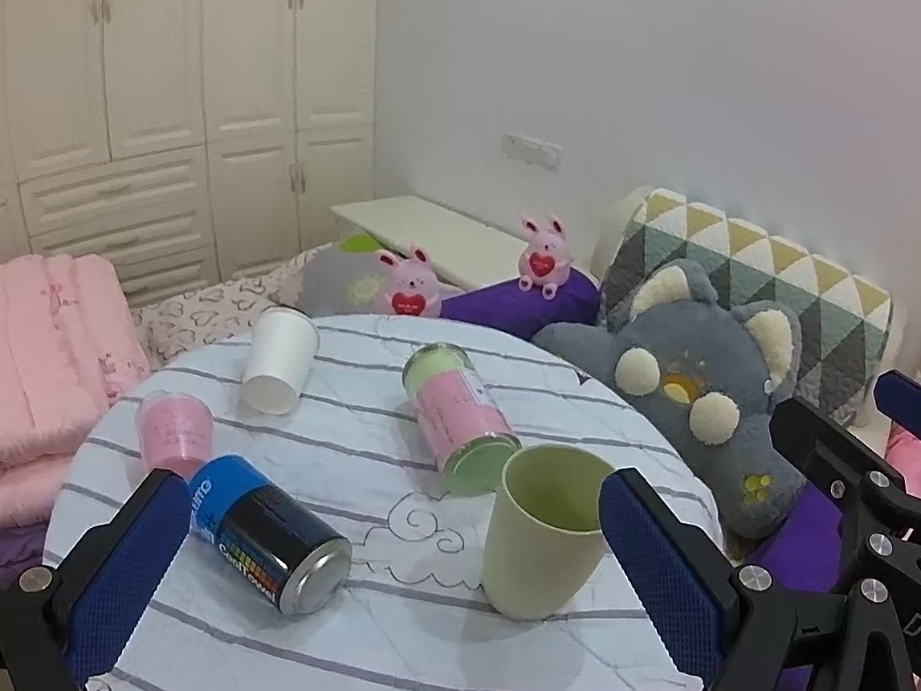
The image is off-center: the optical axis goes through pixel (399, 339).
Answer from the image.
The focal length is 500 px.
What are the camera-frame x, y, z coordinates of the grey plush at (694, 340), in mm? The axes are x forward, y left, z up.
(787, -556, -19)
